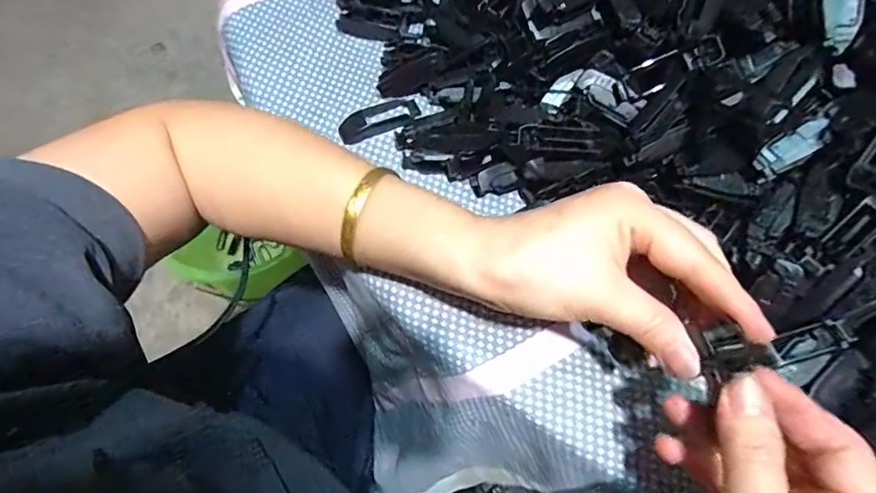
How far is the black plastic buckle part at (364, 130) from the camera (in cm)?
35.0
